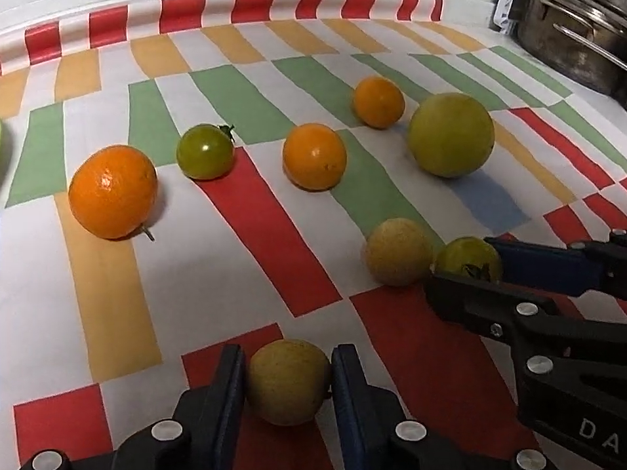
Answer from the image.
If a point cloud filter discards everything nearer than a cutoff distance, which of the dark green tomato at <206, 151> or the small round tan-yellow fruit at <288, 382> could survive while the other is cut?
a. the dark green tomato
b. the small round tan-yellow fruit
a. the dark green tomato
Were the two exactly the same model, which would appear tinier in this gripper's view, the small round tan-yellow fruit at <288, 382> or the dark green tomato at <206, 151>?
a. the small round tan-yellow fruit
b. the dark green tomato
b. the dark green tomato
